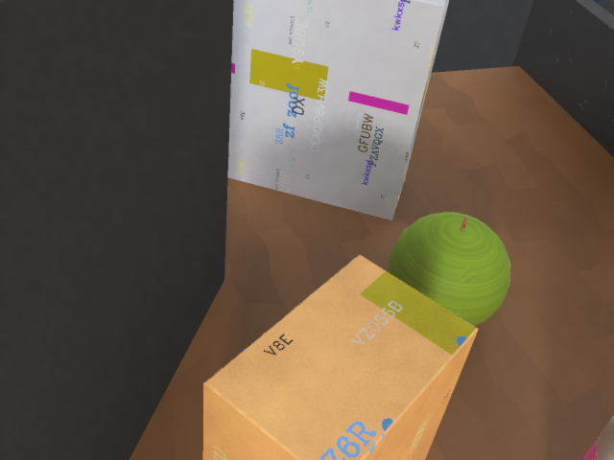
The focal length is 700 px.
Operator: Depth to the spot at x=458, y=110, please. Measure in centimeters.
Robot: 71.7 cm
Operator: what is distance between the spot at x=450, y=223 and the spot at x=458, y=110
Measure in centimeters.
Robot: 28.6 cm
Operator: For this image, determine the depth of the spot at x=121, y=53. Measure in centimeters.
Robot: 26.0 cm
